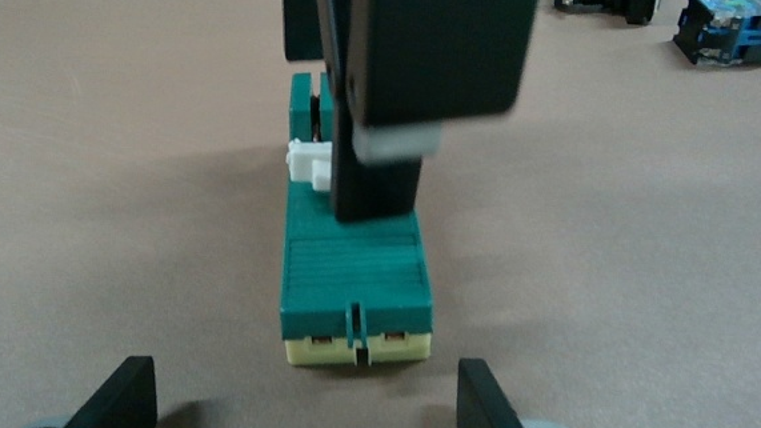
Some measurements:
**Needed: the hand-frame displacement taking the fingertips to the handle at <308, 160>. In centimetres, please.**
The fingertips need to go 0.1 centimetres to the right, 7.2 centimetres up and 0.2 centimetres forward.

